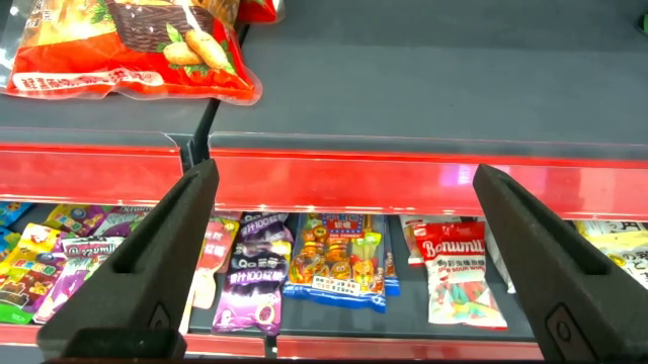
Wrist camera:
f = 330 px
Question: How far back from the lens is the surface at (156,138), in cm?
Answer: about 20.3 centimetres

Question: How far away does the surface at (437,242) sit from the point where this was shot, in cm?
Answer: about 55.6 centimetres

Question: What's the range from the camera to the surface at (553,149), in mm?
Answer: about 197 millimetres

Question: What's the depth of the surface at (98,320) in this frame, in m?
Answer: about 0.066 metres

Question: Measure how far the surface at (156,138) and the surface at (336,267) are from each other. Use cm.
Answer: about 37.4 centimetres

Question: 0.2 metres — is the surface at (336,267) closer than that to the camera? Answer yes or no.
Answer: no

